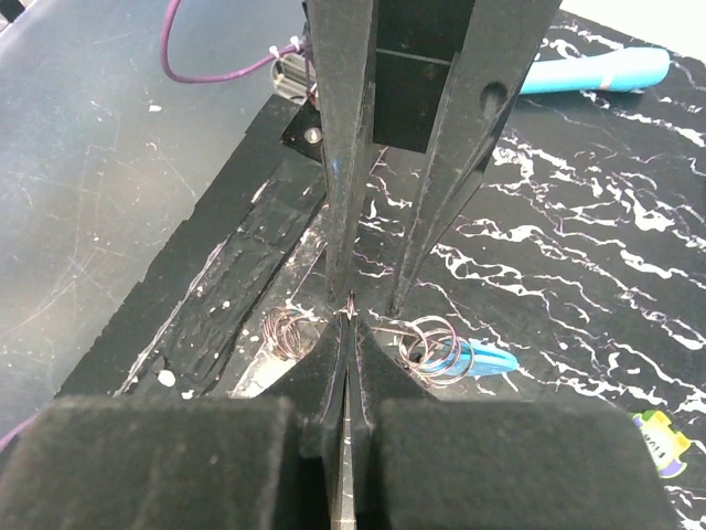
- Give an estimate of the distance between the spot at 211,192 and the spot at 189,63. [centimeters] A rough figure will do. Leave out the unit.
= 19
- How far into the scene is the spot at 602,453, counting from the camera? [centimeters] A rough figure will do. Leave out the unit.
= 3
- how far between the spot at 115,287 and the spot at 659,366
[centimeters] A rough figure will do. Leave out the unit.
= 55
